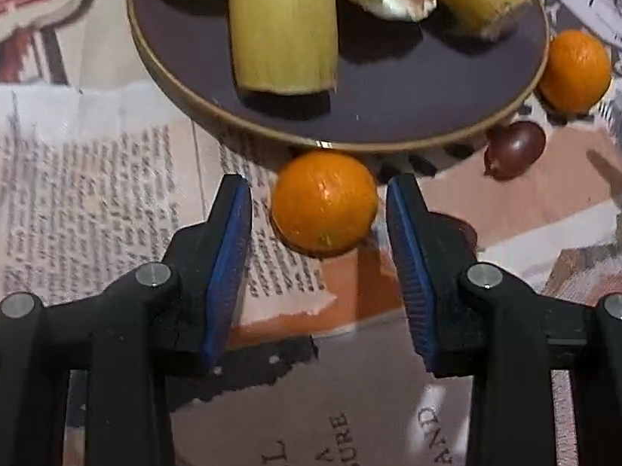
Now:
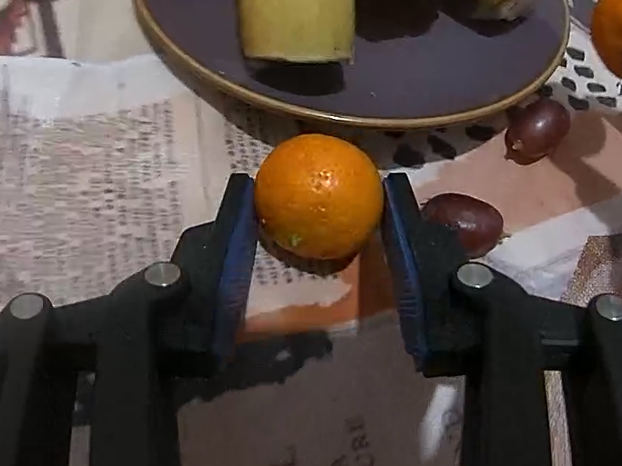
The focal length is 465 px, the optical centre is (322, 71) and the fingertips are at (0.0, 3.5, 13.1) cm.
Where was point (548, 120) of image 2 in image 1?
[525, 140]
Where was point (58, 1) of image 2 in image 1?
[61, 29]
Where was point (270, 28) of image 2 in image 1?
[259, 61]
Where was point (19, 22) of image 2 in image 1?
[24, 51]
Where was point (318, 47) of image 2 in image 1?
[304, 79]
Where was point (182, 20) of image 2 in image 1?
[178, 49]
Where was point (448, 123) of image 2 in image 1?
[428, 145]
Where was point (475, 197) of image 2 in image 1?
[452, 214]
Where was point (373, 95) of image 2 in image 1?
[358, 119]
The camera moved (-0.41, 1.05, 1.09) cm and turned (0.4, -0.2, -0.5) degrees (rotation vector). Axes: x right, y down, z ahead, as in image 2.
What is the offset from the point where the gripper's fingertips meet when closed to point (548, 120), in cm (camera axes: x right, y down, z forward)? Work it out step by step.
Same point in image 1: (525, 140)
Lens distortion: large, but it mostly cancels out here
Corrected for the turn = (525, 140) rotated by (-0.4, 0.2, 0.5) degrees = (527, 145)
Disparity in y = 145 − 120 = 25 px
Pixels from centre = 145 − 71 = 74 px
Depth = (focal length × move down − pixels from centre × move ahead) ÷ disparity = (465 × 1.05 − 74 × 1.09) ÷ 25 = (488.25 − 80.66) ÷ 25 = 407.59 ÷ 25 = 16.3 cm
Right of the camera ≈ 8.7 cm
Down from the camera ≈ 1.9 cm
Offset = (right, down, depth) − fingertips = (8.7, 1.9, 16.3) − (0.0, 3.5, 13.1) = (8.7, -1.6, 3.2) cm
Between the fingers? no
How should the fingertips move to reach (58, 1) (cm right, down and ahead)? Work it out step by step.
Same point in image 1: (61, 29)
Lens distortion: too large to triangulate
Estimated depth ≈ 15.9 cm
Right of the camera ≈ -10.3 cm
Down from the camera ≈ -2.8 cm
Offset = (right, down, depth) − fingertips = (-10.3, -2.8, 15.9) − (0.0, 3.5, 13.1) = (-10.3, -6.3, 2.8) cm
Between the fingers? no
